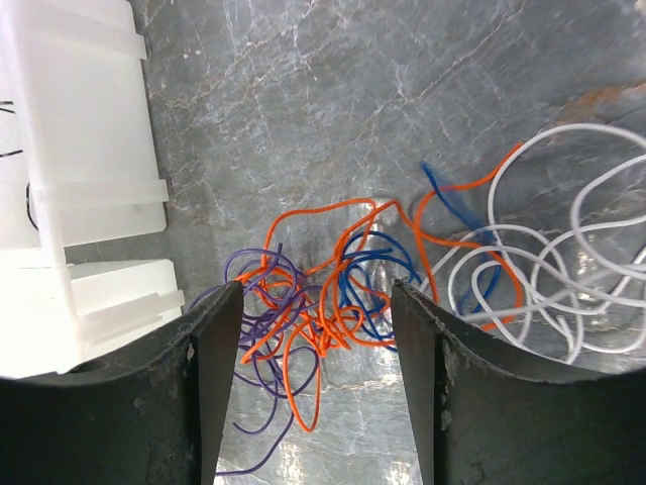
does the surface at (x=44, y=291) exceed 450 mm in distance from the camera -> no
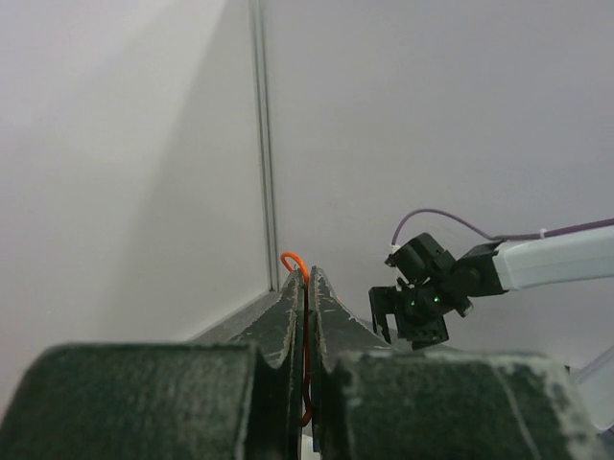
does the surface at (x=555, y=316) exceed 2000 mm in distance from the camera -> no
